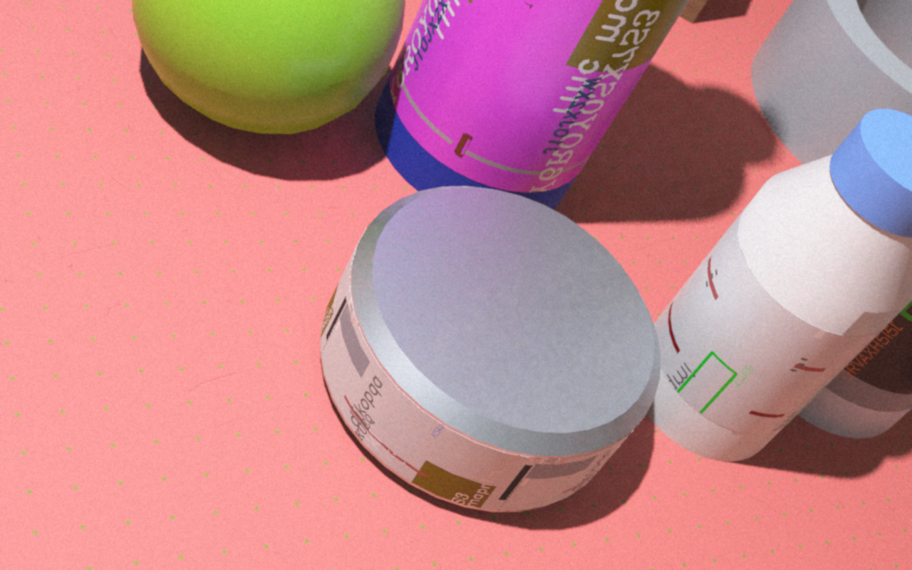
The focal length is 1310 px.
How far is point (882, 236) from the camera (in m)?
0.31
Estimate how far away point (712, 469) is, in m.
0.37
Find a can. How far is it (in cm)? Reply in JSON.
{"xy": [488, 348], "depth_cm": 31.5}
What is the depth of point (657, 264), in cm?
41.2
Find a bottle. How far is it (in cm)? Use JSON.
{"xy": [789, 294], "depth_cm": 32.2}
